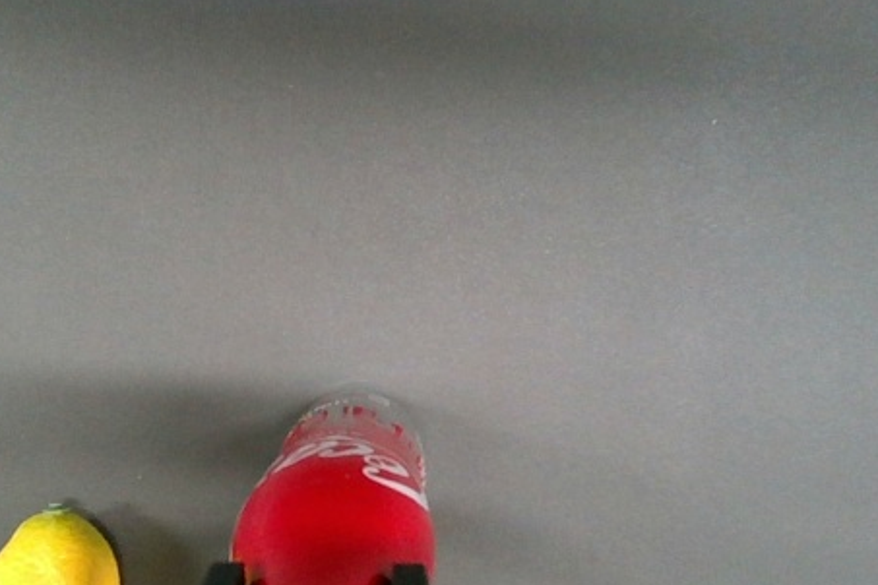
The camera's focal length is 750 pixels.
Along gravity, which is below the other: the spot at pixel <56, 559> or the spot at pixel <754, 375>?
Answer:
The spot at pixel <754, 375>
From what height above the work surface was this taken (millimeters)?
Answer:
279 mm
